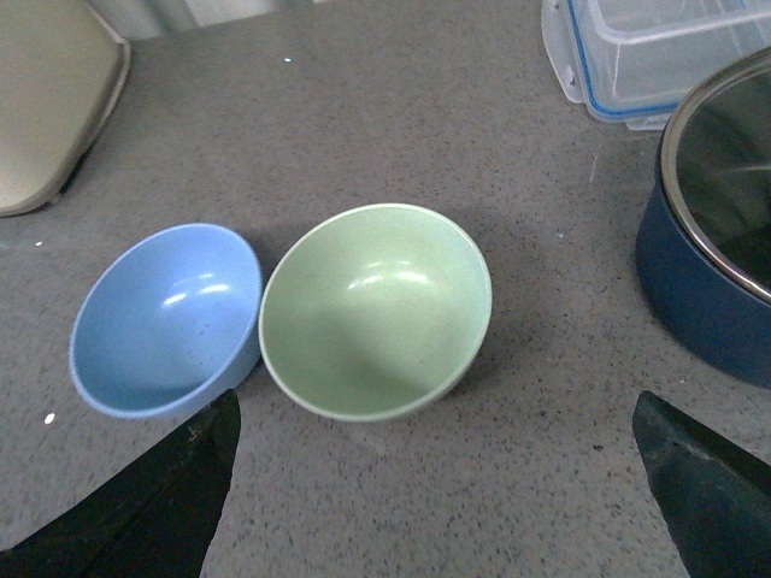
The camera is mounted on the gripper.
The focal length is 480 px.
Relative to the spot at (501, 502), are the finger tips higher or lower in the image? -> In the image, the finger tips appear higher than the spot at (501, 502).
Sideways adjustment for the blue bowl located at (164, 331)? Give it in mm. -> My estimate is 166 millimetres to the left.
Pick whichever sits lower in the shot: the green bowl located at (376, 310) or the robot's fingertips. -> The robot's fingertips are lower in the shot.
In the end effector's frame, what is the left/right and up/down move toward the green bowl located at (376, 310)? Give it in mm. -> Shift 15 millimetres to the left and 99 millimetres down.
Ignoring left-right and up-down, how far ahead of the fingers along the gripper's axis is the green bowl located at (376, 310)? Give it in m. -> Approx. 0.196 metres.
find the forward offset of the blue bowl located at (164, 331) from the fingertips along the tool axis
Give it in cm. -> Still 20.3 centimetres.
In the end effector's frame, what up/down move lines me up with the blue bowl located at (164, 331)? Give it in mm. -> In the gripper's frame, the vertical correction needed to align with the blue bowl located at (164, 331) is 122 millimetres down.
